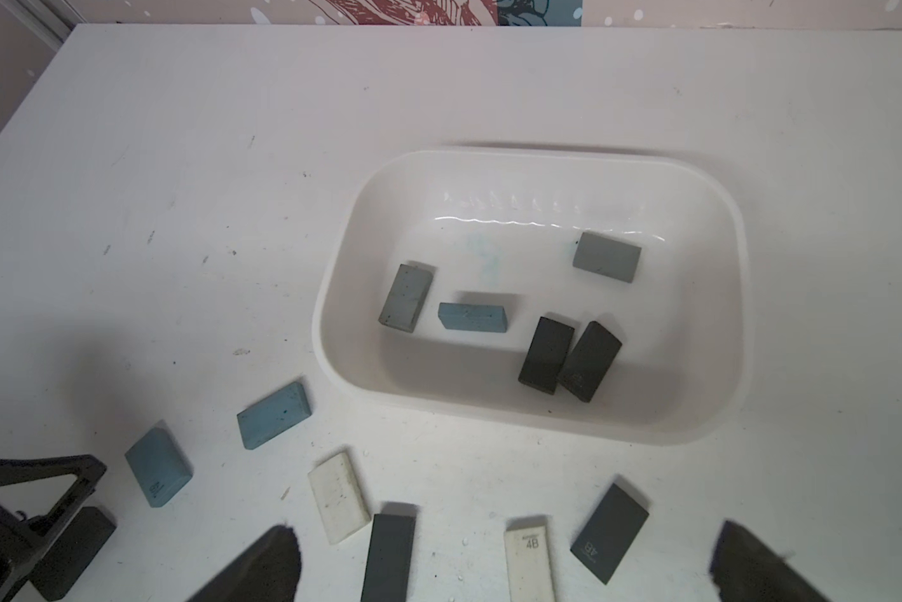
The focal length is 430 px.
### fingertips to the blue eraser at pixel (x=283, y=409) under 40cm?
Yes.

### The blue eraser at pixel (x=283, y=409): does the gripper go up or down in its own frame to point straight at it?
down

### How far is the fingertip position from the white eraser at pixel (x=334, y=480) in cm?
21.5

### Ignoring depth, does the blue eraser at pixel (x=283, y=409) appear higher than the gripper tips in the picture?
Yes.

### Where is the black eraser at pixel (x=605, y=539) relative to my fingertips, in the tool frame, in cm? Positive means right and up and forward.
[5.8, -13.5, 10.2]

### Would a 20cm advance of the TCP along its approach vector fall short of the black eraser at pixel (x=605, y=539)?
No.

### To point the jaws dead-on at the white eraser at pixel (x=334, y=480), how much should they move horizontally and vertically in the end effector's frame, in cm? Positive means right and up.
[-10.9, -12.8]

